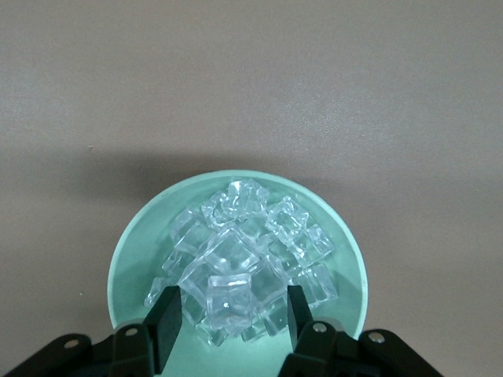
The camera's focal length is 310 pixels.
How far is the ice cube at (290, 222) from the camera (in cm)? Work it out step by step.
True span ≈ 2.3 cm
Opposite edges: (273, 206), (301, 233)
Span in pixels = √((301 - 273)² + (233 - 206)²) = 39 px
Depth = focal length · true span / span in pixels = 310 · 2.3 / 39 = 18.3 cm
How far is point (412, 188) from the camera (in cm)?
19.8
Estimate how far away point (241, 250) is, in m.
0.18
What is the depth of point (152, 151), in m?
0.20
